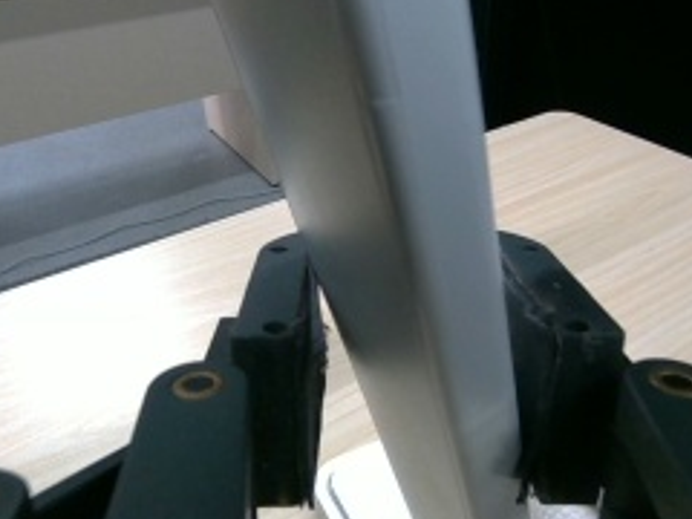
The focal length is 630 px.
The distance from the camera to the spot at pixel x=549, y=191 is 55 cm.
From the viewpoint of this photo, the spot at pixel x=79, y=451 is 34 cm away.
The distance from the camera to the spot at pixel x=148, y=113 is 248 cm.
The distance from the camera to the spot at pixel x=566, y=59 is 140 cm.
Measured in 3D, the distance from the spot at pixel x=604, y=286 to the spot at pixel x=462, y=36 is 42 cm.
